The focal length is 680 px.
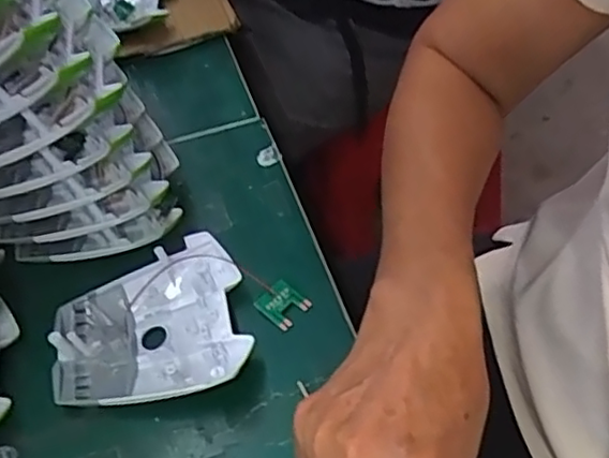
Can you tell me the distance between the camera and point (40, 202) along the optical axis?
40.0 centimetres

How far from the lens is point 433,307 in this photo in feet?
0.991

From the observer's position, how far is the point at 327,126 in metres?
0.819

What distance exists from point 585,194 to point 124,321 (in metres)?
0.328

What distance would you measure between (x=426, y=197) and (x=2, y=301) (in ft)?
0.845

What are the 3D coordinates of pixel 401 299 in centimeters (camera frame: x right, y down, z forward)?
(4.4, 3.2, 30.6)

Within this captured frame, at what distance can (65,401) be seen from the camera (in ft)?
1.216

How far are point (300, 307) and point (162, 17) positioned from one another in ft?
1.085

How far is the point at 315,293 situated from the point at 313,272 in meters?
0.016

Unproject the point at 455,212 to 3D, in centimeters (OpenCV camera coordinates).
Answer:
(7.5, -0.8, 33.6)

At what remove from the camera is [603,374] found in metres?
0.397

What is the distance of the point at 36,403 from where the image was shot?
37.8cm

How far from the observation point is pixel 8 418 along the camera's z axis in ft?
1.210

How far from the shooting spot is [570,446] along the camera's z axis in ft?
1.329

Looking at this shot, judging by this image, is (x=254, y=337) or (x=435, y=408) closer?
(x=435, y=408)

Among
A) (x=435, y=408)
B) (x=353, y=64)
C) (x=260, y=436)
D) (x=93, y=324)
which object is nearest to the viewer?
(x=435, y=408)

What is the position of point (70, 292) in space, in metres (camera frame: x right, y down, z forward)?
(-0.147, 0.040, 0.424)

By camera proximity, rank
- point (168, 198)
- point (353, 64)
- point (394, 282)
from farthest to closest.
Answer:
point (353, 64), point (168, 198), point (394, 282)

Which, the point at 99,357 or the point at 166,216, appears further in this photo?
the point at 166,216

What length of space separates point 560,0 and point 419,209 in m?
0.137

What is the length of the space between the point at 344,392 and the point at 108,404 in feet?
0.500

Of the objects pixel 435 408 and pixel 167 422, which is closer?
pixel 435 408

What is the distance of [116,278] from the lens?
418 millimetres
